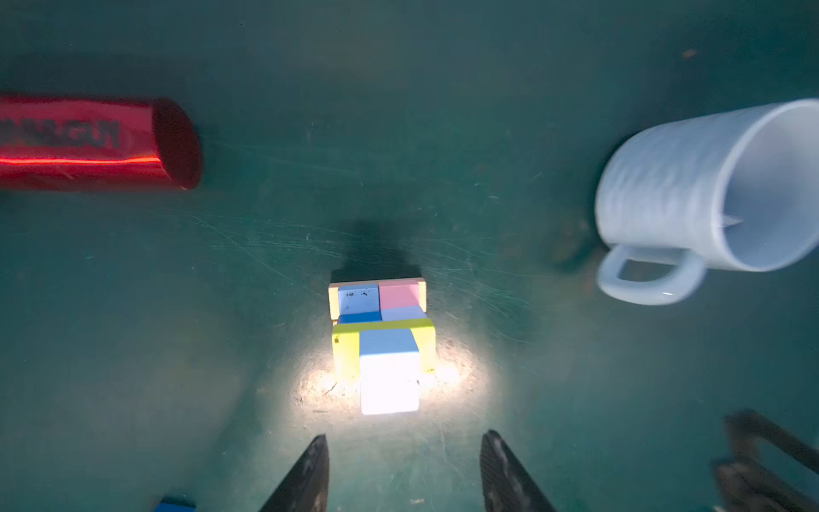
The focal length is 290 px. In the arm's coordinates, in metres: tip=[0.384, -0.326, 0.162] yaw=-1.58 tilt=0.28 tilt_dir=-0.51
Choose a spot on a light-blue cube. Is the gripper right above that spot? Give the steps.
Light-blue cube: pixel (389, 350)
Where the gripper would land: (386, 369)
Offset right in the image ≈ 0.002 m
Offset up in the image ≈ 0.008 m
Image right, in the arm's axes = (cos(yaw), sin(yaw)) = (cos(-1.58), sin(-1.58)) = (-0.009, -1.000)
Image up, in the arm's axes = (-sin(yaw), cos(yaw)) = (1.000, -0.009)
Move = offset right * image right + offset up * image up = 0.002 * (-0.009, -1.000) + 0.008 * (1.000, -0.009) = (0.008, -0.002) m
Goal = tip + move = (0.384, -0.326) + (0.008, -0.002) = (0.392, -0.328) m
Distance to move = sqrt(0.008^2 + (-0.002)^2) = 0.008 m
Lined up (within 0.02 m)? 0.008 < 0.02, so yes
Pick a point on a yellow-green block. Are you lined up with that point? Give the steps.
Yellow-green block: pixel (346, 350)
Where the gripper would land: (386, 369)
Offset right in the image ≈ -0.021 m
Offset up in the image ≈ -0.001 m
Image right, in the arm's axes = (cos(yaw), sin(yaw)) = (cos(-1.58), sin(-1.58)) = (-0.009, -1.000)
Image up, in the arm's axes = (-sin(yaw), cos(yaw)) = (1.000, -0.009)
Move = offset right * image right + offset up * image up = -0.021 * (-0.009, -1.000) + (-0.001) * (1.000, -0.009) = (-0.001, 0.021) m
Goal = tip + move = (0.384, -0.326) + (-0.001, 0.021) = (0.383, -0.305) m
Distance to move = sqrt((-0.001)^2 + 0.021^2) = 0.021 m
Lined up (within 0.02 m)? 0.021 >= 0.02, so no
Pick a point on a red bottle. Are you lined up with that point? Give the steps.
Red bottle: pixel (97, 141)
Where the gripper would land: (386, 369)
Offset right in the image ≈ -0.145 m
Offset up in the image ≈ 0.105 m
Image right, in the arm's axes = (cos(yaw), sin(yaw)) = (cos(-1.58), sin(-1.58)) = (-0.009, -1.000)
Image up, in the arm's axes = (-sin(yaw), cos(yaw)) = (1.000, -0.009)
Move = offset right * image right + offset up * image up = -0.145 * (-0.009, -1.000) + 0.105 * (1.000, -0.009) = (0.106, 0.144) m
Goal = tip + move = (0.384, -0.326) + (0.106, 0.144) = (0.490, -0.182) m
Distance to move = sqrt(0.106^2 + 0.144^2) = 0.179 m
Lined up (within 0.02 m)? 0.179 >= 0.02, so no
